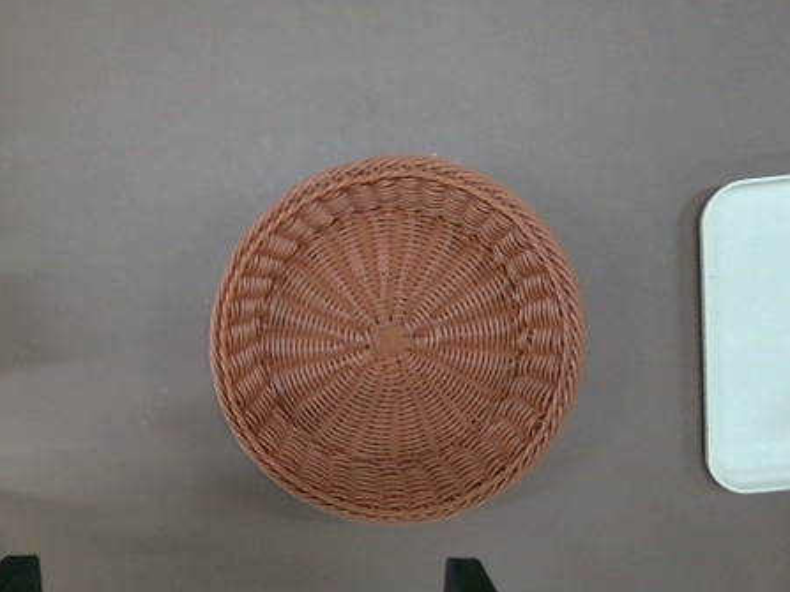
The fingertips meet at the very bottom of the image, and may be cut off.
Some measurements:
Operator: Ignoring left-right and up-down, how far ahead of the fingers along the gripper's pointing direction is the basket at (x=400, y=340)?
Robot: About 0.425 meters along the axis.
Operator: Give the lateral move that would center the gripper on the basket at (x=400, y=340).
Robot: Looks like 0.100 meters to the right.
